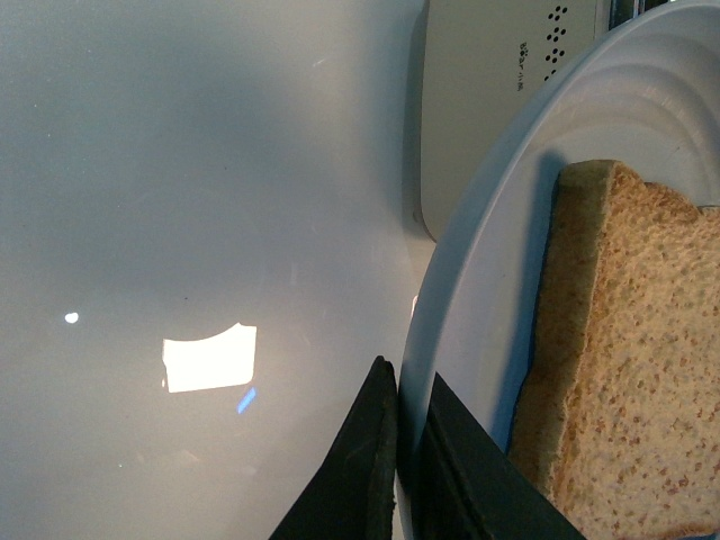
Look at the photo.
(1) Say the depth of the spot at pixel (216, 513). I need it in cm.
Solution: approximately 31.8 cm
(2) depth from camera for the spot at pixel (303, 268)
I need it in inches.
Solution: approximately 13.7 in
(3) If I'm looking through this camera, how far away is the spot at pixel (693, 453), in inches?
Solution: approximately 6.1 in
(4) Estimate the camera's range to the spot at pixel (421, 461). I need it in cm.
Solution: approximately 8.0 cm
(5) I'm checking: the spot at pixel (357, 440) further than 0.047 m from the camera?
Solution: yes
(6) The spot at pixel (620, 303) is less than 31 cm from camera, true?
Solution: yes
